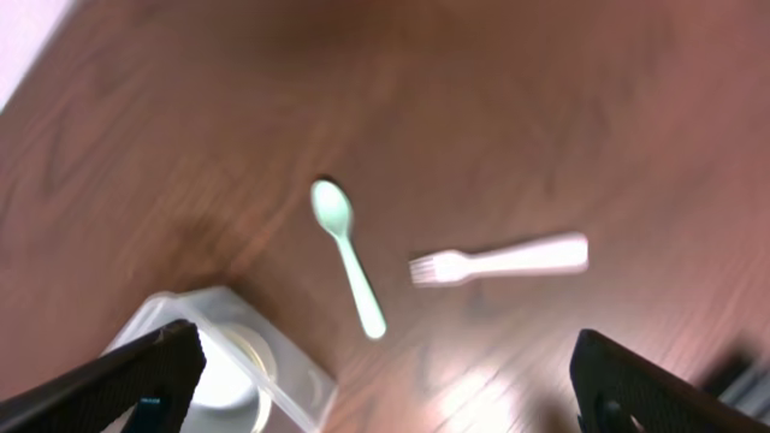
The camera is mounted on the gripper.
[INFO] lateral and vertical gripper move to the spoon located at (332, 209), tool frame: left by 4.9 cm, then down by 8.2 cm
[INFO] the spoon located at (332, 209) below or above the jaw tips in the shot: above
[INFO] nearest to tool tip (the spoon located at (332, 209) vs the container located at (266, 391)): the container
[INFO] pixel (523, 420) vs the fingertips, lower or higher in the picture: lower
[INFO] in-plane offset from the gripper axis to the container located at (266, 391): left by 9.1 cm, then down by 18.2 cm
